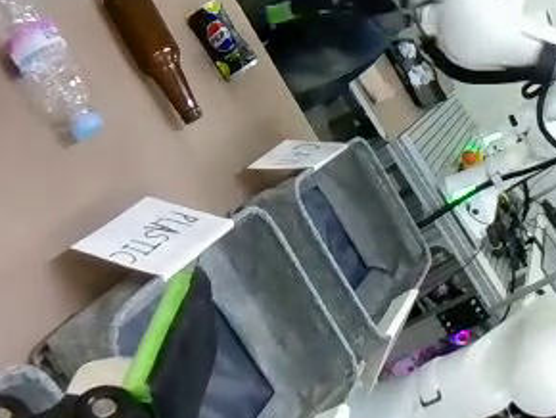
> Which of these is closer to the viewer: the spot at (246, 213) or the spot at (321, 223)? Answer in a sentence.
It looks like the spot at (246, 213) is nearer.
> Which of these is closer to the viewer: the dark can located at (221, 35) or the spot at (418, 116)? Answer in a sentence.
It looks like the dark can located at (221, 35) is nearer.
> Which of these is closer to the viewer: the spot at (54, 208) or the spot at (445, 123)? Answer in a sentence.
It looks like the spot at (54, 208) is nearer.
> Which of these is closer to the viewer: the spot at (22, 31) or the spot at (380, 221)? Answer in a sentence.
It looks like the spot at (22, 31) is nearer.
